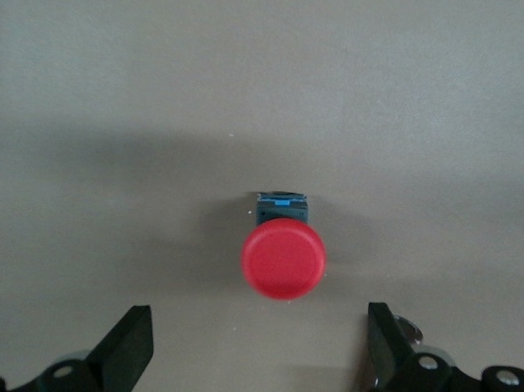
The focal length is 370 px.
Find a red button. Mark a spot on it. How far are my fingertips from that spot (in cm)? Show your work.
Where the fingertips would meet: at (261, 312), depth: about 16.4 cm
Red button: at (282, 259), depth: about 16.3 cm
Ahead = object depth - fingertip depth = 16.3 - 16.4 = -0.1 cm
Right of the fingertips: about 0.9 cm
Down from the fingertips: about -2.4 cm
Total distance = sqrt(ahead^2 + right^2 + down^2) = sqrt((-0.1)^2 + 0.9^2 + (-2.4)^2) = 2.6 cm
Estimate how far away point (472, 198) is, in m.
0.239
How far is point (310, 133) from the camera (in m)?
0.230
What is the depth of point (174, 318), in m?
0.245
